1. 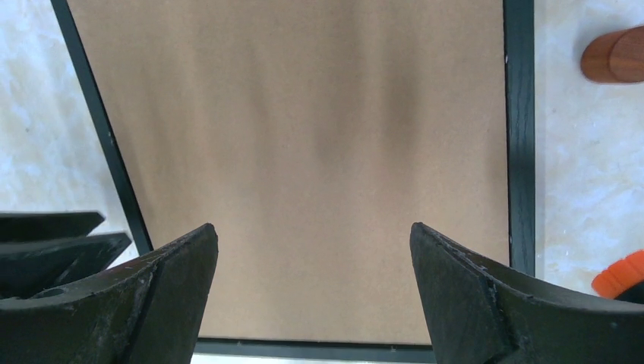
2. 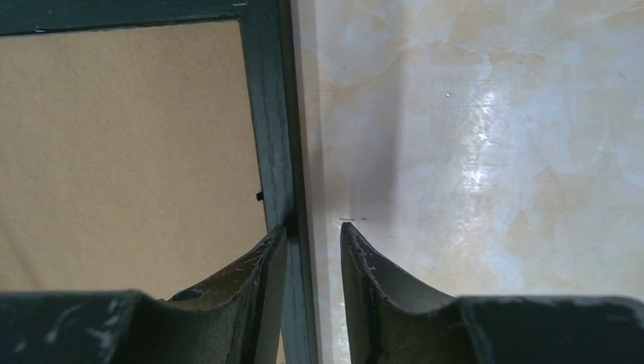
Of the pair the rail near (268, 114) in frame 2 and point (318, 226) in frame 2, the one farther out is point (318, 226) in frame 2.
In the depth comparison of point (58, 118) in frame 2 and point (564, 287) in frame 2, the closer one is point (564, 287) in frame 2.
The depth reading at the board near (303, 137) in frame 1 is 25.7 cm.
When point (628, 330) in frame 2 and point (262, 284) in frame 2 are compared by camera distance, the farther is point (262, 284) in frame 2.
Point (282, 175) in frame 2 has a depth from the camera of 14.8 cm.
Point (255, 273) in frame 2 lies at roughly 8.8 cm from the camera.
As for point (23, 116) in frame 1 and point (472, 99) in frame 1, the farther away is point (23, 116) in frame 1.
